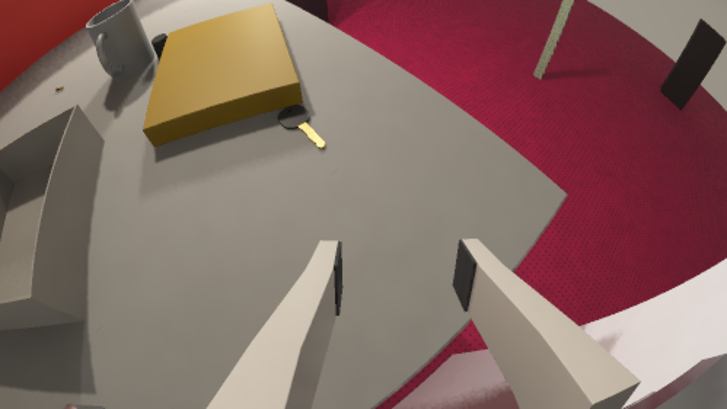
How far is the key in front of your fingers, counting only the gripper's forward direction? Tell me briefly.
About 16.0cm, forward only.
Along the gripper's pointing direction, how far is the fingertip plane from the bin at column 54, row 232? Tell me briefly.
Estimated 2.3cm.
Which horizontal and vertical shift centers the end effector on the cap? Answer in a sentence.
Shift it 29.4cm to the left and 16.0cm up.
hand lined up w/ the key to within 4.3cm? (Y/N)
N
In the image seen by the wrist camera, must the arm shift upward or downward to aim at the bin? Answer in a sentence.
Shift down, then it points at the bin.
Determine the lateral and vertical displacement of the end effector required to align it with the box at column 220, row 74 in the end effector's frame. Answer in a sentence.
16.0cm to the left and 9.9cm up should do it.
